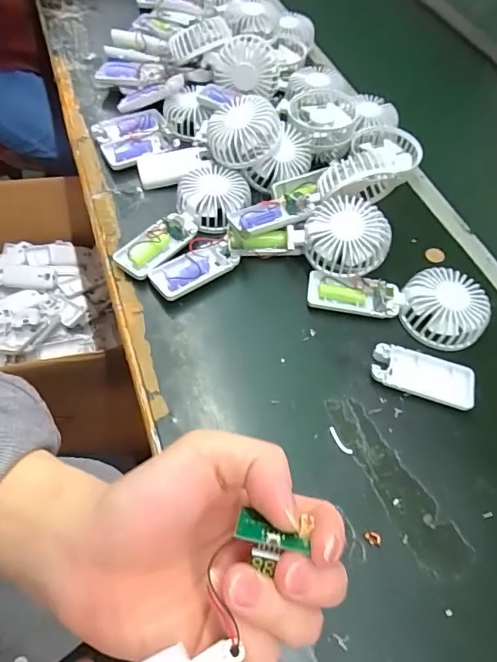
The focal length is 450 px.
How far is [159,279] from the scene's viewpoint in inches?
18.43

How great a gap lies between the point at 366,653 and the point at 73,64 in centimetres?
78.5

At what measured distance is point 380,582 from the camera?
0.345m

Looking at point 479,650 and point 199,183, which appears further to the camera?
point 199,183

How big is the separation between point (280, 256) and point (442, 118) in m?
0.938

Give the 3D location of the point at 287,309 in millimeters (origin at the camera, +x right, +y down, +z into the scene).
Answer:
(40, -22, 466)

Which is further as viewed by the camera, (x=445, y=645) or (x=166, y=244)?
(x=166, y=244)

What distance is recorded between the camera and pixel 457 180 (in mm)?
1216

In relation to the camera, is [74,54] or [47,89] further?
[47,89]

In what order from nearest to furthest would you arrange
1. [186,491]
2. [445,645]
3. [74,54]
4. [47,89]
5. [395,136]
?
[186,491]
[445,645]
[395,136]
[74,54]
[47,89]

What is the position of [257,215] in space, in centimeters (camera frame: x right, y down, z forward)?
(1.0, -12.7, 49.7)

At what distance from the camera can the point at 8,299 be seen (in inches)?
32.11

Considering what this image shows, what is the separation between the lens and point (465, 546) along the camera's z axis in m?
0.364

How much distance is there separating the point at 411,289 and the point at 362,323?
60mm

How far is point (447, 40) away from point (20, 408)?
1.283 meters

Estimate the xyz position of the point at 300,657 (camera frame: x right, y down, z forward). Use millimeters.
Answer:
(36, 229, 315)

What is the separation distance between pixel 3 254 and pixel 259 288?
2.100 ft

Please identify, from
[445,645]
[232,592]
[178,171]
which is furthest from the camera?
[178,171]

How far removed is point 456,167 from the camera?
1198mm

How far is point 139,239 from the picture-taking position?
48.5 cm

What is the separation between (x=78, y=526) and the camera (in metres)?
0.185

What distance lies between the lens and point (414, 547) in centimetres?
36.0

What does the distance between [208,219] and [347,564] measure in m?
0.368
